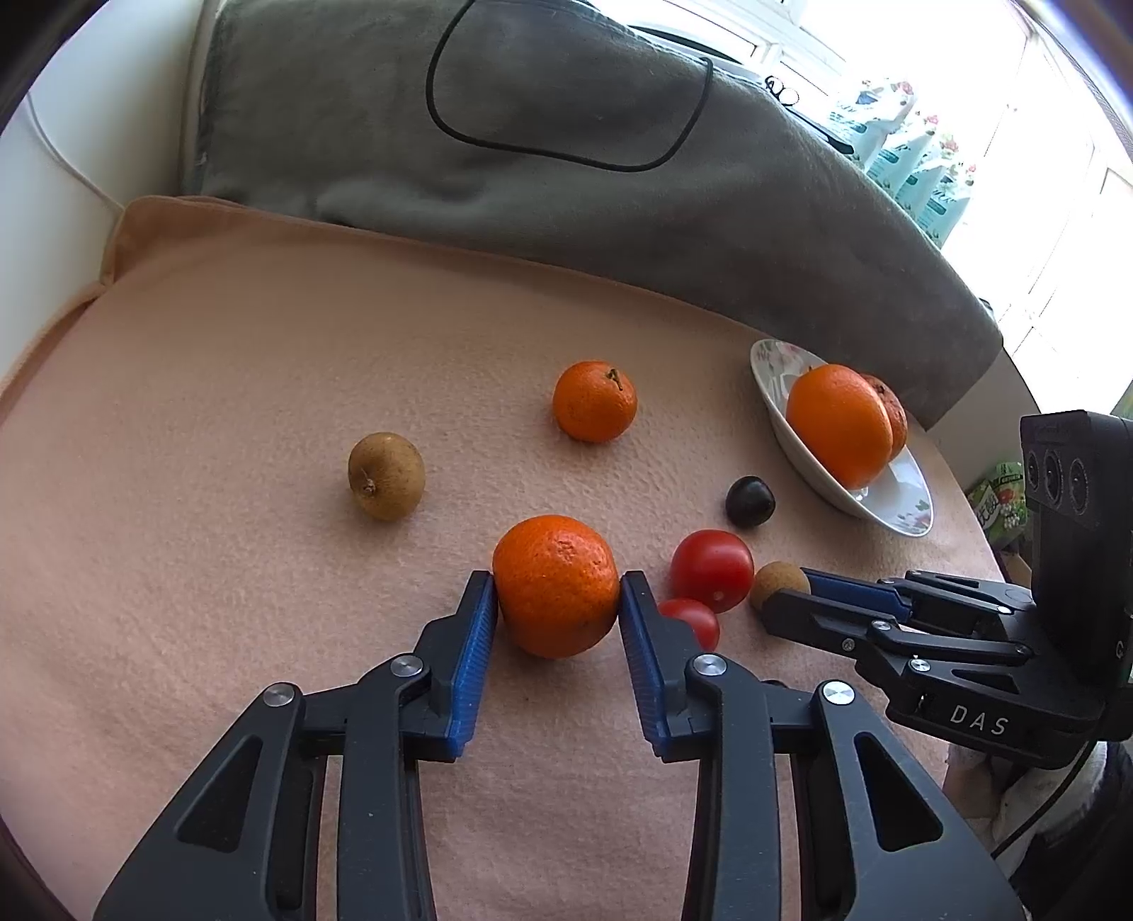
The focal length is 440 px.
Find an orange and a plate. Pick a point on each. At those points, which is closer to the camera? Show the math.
Orange: pixel (552, 567), depth ≈ 10.7 cm
Plate: pixel (898, 500), depth ≈ 24.1 cm
Compare the depths: 10.7 < 24.1
Closer to the camera: orange
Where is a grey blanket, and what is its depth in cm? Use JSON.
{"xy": [757, 225], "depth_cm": 23.9}
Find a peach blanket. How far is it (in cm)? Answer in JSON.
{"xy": [190, 555], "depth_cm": 10.0}
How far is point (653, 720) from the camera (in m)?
0.070
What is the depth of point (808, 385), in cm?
21.7
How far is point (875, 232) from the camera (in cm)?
24.0
